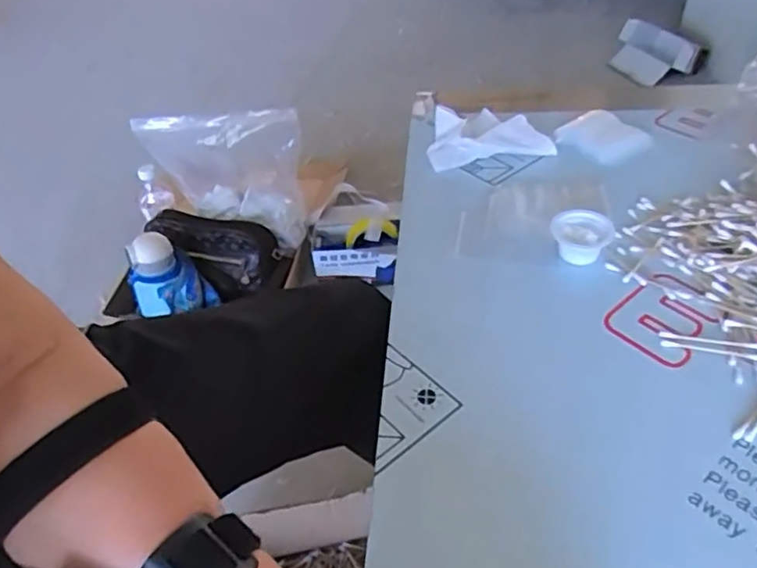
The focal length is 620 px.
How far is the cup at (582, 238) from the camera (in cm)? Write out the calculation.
Endpoints: (550, 231), (615, 231)
Real size: about 6.0 cm
Apparent size = 615 - 550 = 65 px
Depth = focal length * real size / apparent size = 620 * 6.0 / 65 = 57.2 cm
